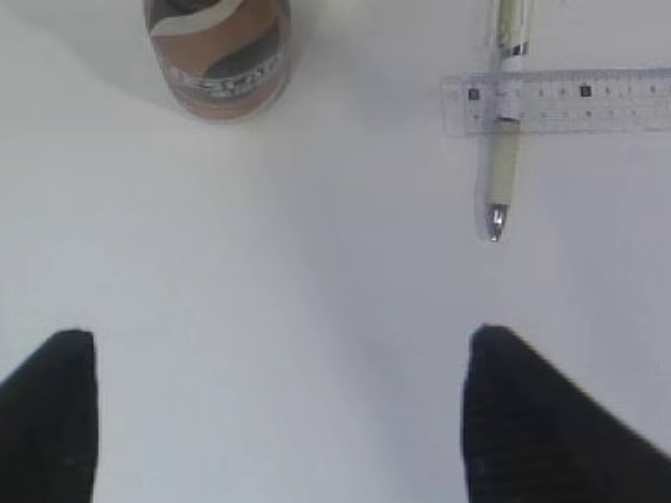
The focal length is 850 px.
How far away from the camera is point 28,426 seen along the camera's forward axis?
0.298ft

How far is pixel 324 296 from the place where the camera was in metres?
0.377

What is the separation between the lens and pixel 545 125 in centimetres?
39.4

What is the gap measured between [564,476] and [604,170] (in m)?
0.325

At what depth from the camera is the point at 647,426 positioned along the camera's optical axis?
0.379 m

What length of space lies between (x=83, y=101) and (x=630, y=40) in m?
0.257

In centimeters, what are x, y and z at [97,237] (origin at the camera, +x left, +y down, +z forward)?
(10.6, -0.6, 37.4)

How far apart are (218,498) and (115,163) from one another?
0.151 meters

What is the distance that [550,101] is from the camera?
395 millimetres

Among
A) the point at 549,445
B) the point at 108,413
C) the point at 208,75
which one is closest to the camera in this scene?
the point at 549,445

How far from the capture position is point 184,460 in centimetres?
36.3

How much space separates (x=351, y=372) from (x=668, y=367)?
134 millimetres

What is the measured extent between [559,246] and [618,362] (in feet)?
0.176

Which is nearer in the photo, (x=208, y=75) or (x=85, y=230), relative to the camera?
(x=208, y=75)

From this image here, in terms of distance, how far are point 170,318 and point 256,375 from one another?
0.045 meters

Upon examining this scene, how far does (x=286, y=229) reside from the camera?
1.247ft

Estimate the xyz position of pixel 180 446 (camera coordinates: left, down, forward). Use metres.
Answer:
(0.065, 0.082, 0.364)

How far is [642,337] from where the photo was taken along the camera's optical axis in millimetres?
384

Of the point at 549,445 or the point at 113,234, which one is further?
the point at 113,234

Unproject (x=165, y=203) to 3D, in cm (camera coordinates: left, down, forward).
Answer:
(7.7, -2.2, 37.8)

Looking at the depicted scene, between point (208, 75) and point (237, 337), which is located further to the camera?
point (237, 337)

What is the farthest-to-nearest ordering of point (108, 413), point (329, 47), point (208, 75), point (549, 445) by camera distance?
point (329, 47) > point (108, 413) > point (208, 75) > point (549, 445)

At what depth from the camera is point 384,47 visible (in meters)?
0.397
